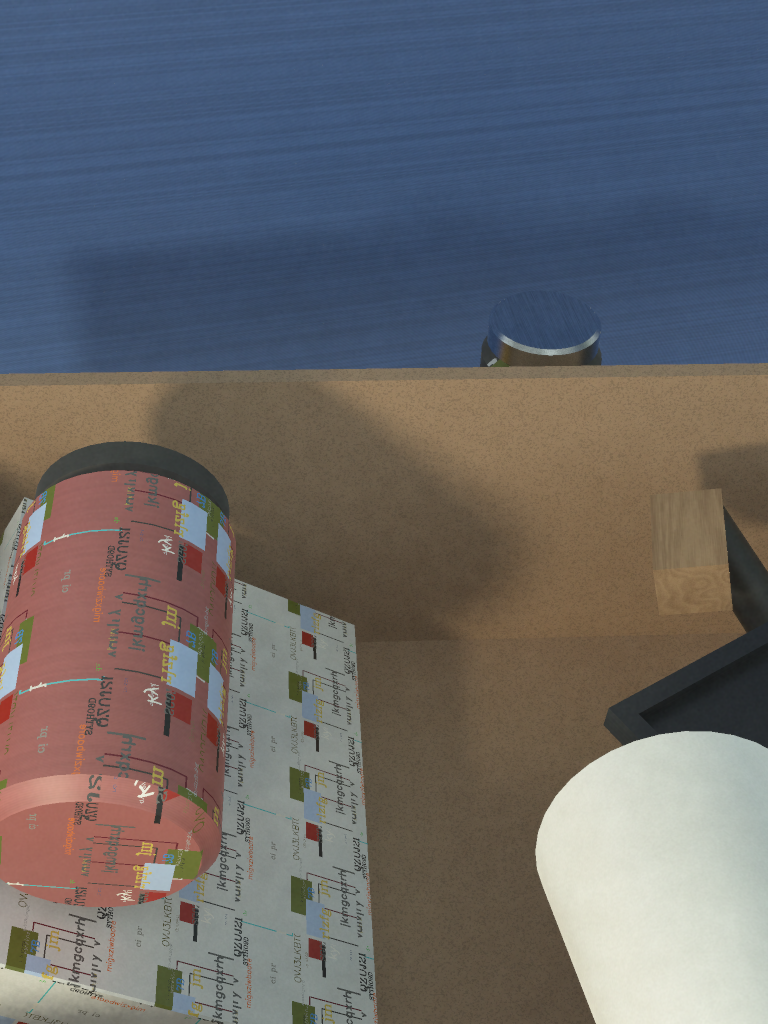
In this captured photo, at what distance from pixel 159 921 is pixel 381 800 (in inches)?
7.03

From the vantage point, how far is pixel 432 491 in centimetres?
68.8

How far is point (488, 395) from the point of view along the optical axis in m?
0.653

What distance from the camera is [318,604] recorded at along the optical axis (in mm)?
734

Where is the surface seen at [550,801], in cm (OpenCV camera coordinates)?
(7.8, 13.5, 68.0)

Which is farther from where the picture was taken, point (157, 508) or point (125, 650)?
point (157, 508)

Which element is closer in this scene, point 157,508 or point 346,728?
point 157,508

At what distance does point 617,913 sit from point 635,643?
35.3 cm

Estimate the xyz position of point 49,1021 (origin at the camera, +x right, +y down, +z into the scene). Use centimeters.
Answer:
(-11.4, 17.4, 49.7)

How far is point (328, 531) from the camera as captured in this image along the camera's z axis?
70.1 cm

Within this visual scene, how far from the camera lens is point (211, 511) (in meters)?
0.541

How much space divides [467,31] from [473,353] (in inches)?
8.69

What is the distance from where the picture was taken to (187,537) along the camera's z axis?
0.522 meters

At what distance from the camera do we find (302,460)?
0.671m

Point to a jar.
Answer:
(116, 678)

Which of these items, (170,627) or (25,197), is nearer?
(170,627)

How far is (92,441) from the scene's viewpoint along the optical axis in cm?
65.7

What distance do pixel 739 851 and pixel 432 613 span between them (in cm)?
34.1
